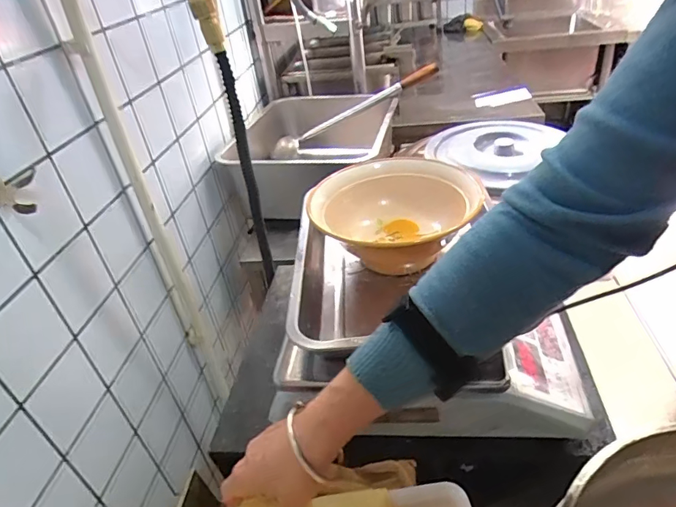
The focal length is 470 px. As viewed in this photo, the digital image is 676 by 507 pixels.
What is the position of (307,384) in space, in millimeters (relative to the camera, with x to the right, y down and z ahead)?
(-30, 130, 466)

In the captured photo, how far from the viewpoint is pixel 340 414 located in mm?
355

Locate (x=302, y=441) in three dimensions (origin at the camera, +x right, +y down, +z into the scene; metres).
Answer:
(-0.026, 0.144, 0.359)

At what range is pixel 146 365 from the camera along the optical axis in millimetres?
760

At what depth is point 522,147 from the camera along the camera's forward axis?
0.990 meters

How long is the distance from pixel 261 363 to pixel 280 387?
6.84 inches

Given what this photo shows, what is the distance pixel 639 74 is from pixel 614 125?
2.7cm

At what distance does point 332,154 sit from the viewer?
4.223 feet

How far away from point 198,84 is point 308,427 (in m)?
0.816

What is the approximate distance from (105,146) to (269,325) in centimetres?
33.5

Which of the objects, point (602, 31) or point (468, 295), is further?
point (602, 31)

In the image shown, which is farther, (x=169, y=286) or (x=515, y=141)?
(x=515, y=141)

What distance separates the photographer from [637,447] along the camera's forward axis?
14.23 inches

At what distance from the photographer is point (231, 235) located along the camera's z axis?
1.036 meters

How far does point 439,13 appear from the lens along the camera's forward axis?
87.39 inches

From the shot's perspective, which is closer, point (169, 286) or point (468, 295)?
point (468, 295)

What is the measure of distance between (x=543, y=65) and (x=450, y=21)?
0.547 metres

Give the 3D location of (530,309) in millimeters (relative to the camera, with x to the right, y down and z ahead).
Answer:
(138, 40, 323)

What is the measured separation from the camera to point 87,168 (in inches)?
24.81

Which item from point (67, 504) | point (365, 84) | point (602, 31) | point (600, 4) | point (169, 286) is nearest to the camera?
point (67, 504)

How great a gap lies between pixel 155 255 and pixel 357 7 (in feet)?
2.815

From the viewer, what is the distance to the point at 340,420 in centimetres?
35.6

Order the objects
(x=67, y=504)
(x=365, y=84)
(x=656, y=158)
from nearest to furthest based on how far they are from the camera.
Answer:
(x=656, y=158) < (x=67, y=504) < (x=365, y=84)
